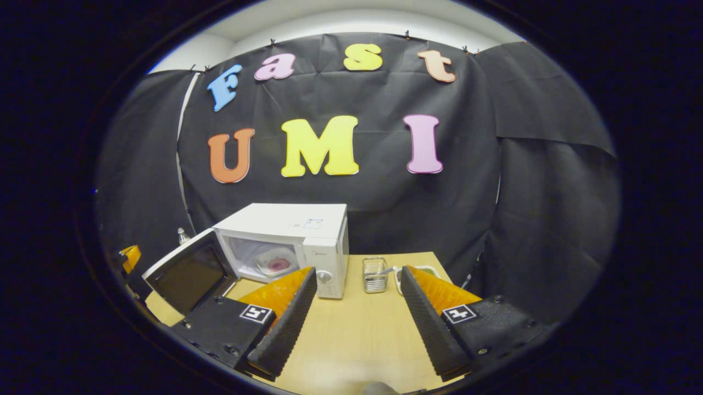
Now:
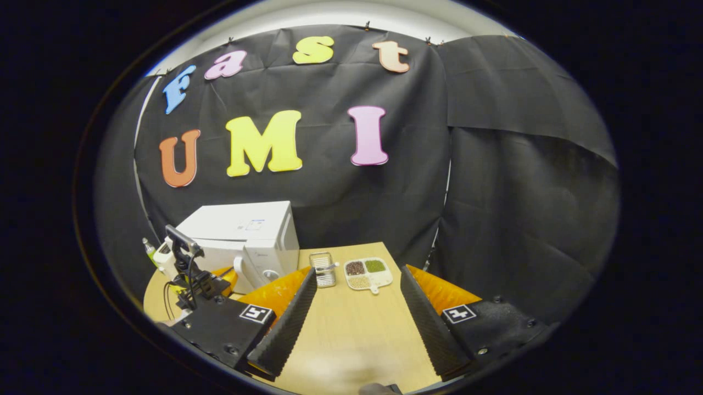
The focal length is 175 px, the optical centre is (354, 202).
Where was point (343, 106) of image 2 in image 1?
[398, 114]
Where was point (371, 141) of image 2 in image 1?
[427, 150]
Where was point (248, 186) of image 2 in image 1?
[302, 187]
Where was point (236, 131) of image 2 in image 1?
[292, 133]
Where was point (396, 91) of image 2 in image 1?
[446, 101]
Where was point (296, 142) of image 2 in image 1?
[353, 147]
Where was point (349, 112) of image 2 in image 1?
[405, 120]
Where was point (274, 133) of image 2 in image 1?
[332, 137]
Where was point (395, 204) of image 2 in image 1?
[447, 214]
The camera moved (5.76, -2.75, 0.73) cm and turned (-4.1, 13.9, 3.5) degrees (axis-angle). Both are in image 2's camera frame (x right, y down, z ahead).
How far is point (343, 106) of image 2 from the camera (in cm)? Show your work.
In image 1: (398, 114)
Lens distortion: too large to triangulate
Depth ~ 67.9 cm
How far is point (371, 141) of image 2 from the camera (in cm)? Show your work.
In image 1: (427, 150)
Lens distortion: too large to triangulate
Depth ~ 74.6 cm
